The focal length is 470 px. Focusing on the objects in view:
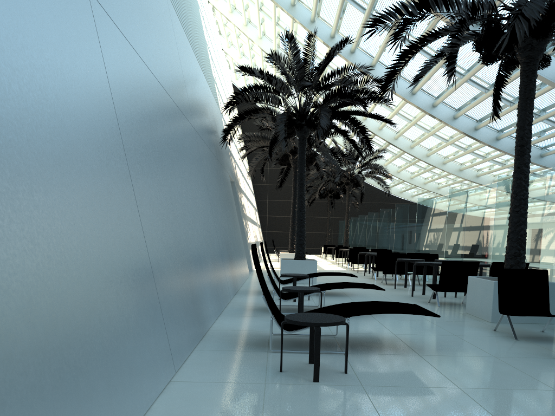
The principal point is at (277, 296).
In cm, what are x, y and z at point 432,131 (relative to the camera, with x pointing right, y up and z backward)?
(695, 737, -2115)

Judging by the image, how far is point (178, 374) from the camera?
4192 mm

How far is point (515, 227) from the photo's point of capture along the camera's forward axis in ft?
25.0

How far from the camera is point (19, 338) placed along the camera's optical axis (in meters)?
1.94

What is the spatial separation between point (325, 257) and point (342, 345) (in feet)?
82.3

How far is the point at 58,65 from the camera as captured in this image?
2.91 m

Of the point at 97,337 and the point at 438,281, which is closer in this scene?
the point at 97,337

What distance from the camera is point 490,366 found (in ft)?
15.5

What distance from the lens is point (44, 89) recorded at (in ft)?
8.71

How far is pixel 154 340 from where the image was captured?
377 cm

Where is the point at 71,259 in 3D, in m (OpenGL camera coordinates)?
(-1.12, 0.20, -2.56)

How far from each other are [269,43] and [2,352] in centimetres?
2583

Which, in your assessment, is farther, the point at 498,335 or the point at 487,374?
the point at 498,335

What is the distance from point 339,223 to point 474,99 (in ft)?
60.1

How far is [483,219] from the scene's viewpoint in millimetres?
11657

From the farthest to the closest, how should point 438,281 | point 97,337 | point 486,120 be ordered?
point 486,120 → point 438,281 → point 97,337

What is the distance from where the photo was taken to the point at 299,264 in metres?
12.9

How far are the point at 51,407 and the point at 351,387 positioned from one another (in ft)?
8.17

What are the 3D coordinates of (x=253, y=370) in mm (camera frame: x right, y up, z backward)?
(-224, -690, -4385)

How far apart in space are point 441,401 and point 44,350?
2830mm

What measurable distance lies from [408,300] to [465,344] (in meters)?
4.24

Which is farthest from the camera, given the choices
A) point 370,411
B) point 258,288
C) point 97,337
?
point 258,288

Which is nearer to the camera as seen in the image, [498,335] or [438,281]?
[498,335]
